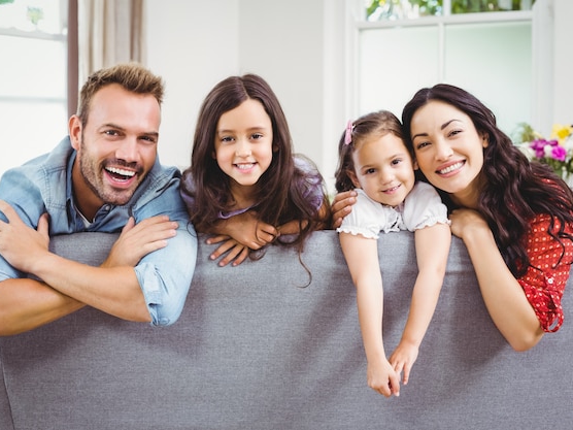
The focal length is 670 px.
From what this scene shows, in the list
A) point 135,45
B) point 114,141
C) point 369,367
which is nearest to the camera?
point 369,367

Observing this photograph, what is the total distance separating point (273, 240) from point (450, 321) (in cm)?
48

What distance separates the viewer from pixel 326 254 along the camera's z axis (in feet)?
5.42

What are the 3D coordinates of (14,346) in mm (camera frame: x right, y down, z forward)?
(-665, 323, 1643)

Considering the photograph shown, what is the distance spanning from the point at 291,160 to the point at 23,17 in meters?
3.14

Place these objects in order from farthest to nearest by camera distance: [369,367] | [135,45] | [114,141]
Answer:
1. [135,45]
2. [114,141]
3. [369,367]

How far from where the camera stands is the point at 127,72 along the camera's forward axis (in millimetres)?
1863

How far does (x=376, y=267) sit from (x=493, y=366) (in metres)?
0.38

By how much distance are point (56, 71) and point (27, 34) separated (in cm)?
29

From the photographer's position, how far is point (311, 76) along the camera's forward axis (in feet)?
16.2

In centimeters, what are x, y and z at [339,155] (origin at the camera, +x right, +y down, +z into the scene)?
(15, -17, 191)

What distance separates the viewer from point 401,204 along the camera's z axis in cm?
184

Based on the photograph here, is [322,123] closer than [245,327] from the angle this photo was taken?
No

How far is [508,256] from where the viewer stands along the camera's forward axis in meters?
1.69

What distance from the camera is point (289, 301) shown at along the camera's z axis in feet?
5.37

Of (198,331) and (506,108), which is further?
(506,108)

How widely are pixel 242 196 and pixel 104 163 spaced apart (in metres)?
0.39

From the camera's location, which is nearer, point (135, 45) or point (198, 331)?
point (198, 331)

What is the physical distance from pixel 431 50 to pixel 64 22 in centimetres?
259

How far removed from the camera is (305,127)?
495cm

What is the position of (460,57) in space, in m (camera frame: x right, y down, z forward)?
(1.26, -1.15, 4.92)

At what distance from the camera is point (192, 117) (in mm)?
4999

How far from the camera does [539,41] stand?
469 centimetres
